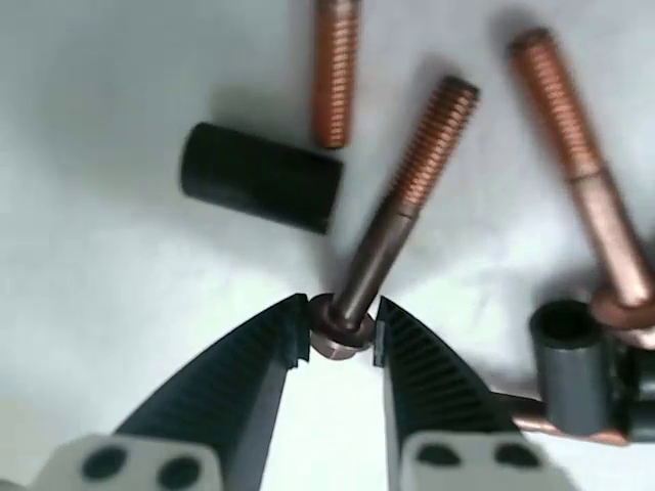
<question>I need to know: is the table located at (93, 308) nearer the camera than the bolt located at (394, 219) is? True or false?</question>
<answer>false</answer>
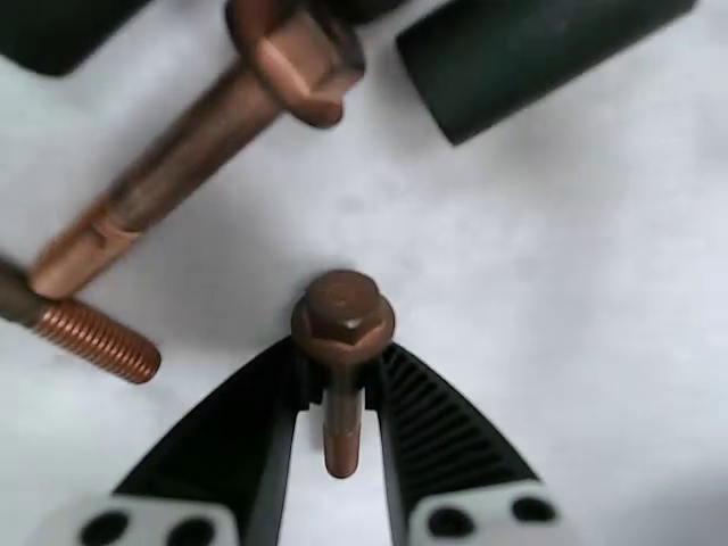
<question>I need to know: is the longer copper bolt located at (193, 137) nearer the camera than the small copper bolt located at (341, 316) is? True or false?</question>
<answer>true</answer>
